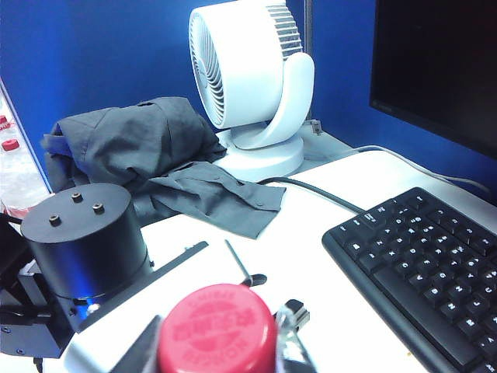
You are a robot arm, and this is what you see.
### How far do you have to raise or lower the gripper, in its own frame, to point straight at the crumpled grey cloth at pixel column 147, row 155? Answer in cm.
14.6 centimetres down.

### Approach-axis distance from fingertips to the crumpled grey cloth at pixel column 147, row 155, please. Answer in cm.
38.7 centimetres.

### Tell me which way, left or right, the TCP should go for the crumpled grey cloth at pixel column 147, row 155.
Left.

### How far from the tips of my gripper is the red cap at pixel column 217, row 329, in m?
0.011 metres.

